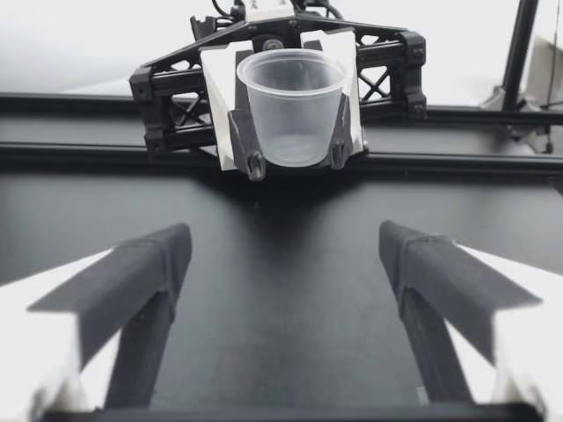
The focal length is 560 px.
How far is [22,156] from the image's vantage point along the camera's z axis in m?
0.614

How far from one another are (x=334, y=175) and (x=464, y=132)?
0.219m

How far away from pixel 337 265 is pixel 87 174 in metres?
0.299

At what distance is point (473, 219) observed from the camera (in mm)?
529

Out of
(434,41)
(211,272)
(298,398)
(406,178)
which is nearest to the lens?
(298,398)

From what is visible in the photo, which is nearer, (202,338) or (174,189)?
(202,338)

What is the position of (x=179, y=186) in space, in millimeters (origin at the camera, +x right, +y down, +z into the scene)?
(-122, -22, 572)

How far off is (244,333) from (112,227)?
0.188 meters

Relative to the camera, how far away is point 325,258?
46.7 centimetres

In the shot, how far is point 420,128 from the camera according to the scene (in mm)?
726

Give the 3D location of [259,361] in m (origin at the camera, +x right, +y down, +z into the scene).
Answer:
(-0.025, 0.100, 0.366)

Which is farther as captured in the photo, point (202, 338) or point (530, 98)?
point (530, 98)

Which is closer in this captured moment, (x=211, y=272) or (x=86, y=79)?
(x=211, y=272)

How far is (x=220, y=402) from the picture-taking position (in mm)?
338

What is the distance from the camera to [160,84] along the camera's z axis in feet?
1.350

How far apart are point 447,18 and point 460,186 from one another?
1.078ft

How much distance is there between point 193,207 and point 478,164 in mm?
311

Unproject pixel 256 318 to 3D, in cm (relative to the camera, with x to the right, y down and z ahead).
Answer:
(-3.0, 7.9, 40.2)

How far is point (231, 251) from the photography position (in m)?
0.475

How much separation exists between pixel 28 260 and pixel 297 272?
8.68 inches

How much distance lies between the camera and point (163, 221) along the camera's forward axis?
0.513 meters

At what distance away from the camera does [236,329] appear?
15.44 inches

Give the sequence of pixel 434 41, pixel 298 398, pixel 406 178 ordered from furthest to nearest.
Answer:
pixel 434 41 → pixel 406 178 → pixel 298 398
